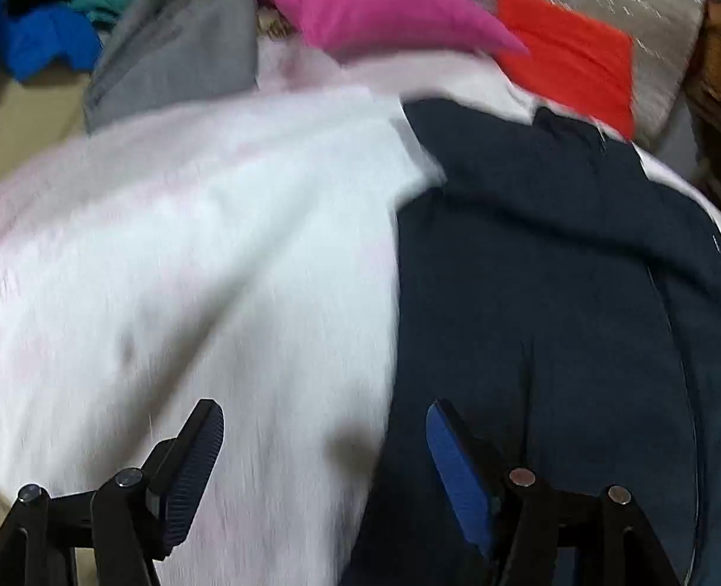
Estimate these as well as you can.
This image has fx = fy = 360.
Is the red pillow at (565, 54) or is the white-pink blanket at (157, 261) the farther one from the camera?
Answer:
red pillow
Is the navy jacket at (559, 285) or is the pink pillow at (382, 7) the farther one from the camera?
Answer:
pink pillow
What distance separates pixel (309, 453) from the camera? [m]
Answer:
0.155
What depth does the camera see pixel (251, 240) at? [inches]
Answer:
9.1
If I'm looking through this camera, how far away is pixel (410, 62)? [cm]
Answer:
48.7
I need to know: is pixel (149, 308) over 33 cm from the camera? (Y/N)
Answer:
N
